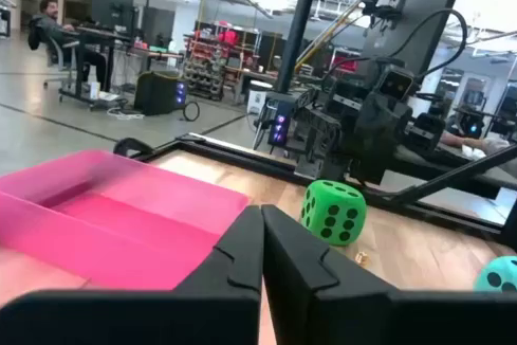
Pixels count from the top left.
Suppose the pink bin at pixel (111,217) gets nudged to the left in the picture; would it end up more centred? No
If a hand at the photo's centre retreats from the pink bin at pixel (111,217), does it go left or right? Right
